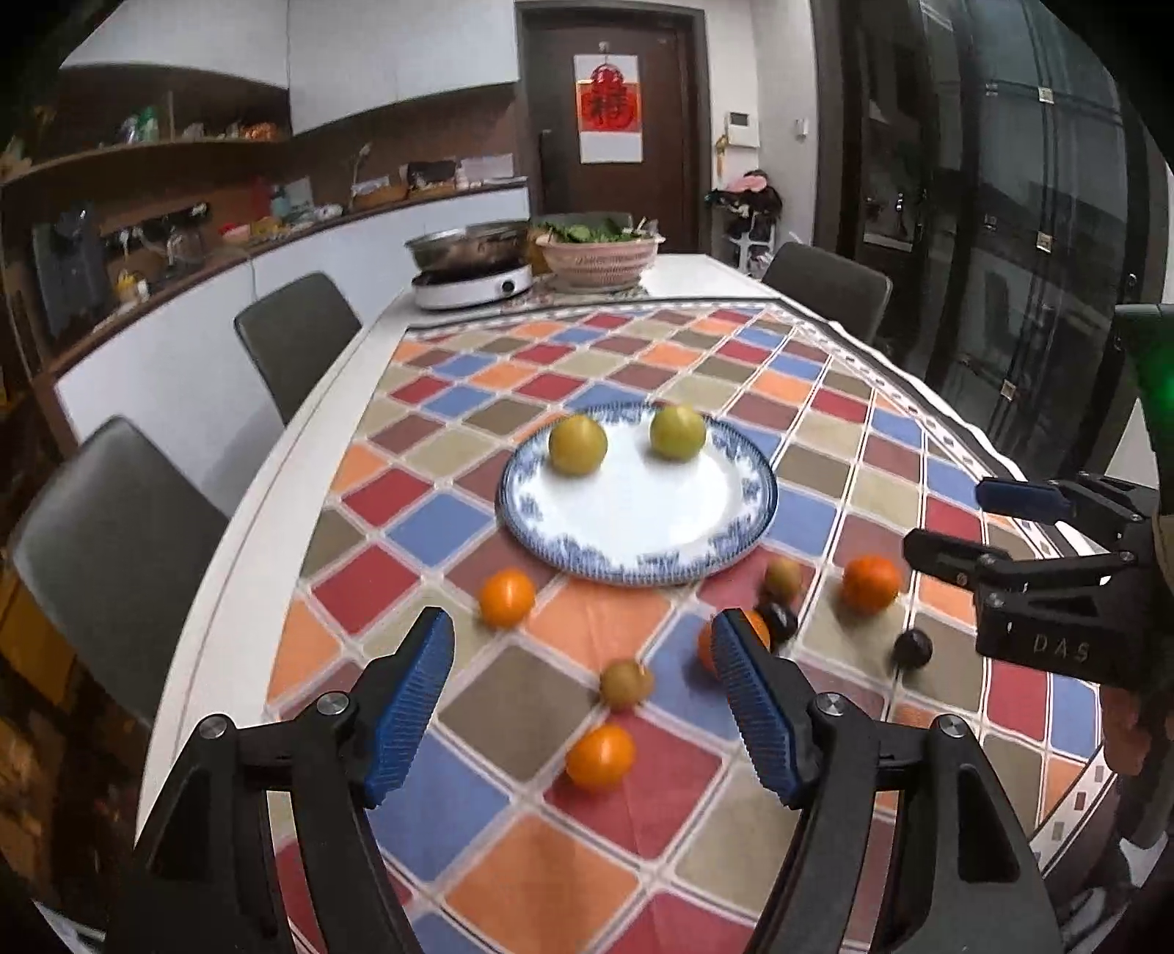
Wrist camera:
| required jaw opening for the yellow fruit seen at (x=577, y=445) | 0.047 m |
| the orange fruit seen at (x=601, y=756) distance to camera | 0.180 m |
